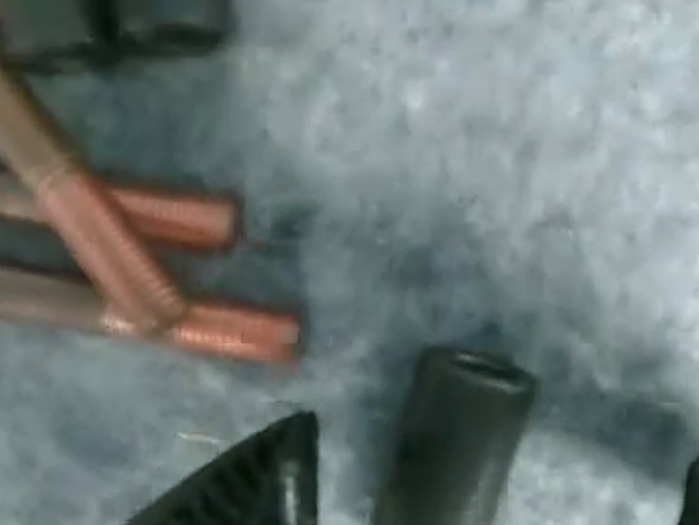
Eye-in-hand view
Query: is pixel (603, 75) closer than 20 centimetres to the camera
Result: Yes.
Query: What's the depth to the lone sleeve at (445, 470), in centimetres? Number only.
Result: 11.5
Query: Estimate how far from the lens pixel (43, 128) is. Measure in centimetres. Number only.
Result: 12.9
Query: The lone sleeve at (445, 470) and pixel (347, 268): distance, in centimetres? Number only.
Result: 3.5
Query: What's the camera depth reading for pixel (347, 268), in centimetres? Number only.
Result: 13.0
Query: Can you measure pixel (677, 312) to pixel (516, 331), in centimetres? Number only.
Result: 2.3
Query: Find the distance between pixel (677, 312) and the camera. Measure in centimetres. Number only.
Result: 11.9
